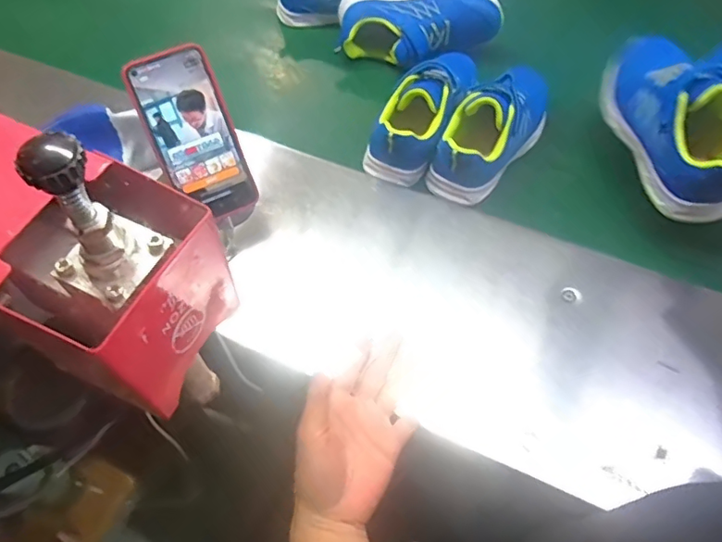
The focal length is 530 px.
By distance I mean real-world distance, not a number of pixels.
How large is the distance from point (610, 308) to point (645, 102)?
21.6 cm

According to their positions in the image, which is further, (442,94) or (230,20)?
(230,20)

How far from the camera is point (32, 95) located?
0.644 metres

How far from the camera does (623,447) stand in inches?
18.09

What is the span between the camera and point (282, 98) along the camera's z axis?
71.5 cm

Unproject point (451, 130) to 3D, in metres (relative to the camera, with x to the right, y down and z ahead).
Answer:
(0.097, -0.153, 0.575)

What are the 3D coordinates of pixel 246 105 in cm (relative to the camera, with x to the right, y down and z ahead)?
(-16.1, -23.2, 72.5)

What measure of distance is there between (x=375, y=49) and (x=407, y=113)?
0.560 feet

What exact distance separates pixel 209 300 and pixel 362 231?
0.335 meters

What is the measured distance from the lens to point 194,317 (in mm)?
238

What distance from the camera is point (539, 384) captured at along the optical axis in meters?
0.499

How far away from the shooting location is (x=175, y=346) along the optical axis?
23.0 cm

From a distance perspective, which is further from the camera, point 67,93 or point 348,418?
point 67,93

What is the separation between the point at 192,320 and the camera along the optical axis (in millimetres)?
237

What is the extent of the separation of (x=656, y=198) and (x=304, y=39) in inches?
19.83

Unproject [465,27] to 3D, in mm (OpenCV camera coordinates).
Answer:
(133, -313, 677)

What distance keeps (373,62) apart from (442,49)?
0.305 ft

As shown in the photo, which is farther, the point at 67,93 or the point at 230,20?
the point at 230,20

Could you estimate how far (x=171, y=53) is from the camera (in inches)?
18.37

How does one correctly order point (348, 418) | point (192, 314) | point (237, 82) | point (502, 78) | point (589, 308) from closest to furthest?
point (192, 314) → point (348, 418) → point (589, 308) → point (502, 78) → point (237, 82)

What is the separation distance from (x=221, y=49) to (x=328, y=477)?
633 millimetres

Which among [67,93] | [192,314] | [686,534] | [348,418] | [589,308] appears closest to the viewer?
[192,314]

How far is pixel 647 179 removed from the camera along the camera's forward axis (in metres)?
0.549
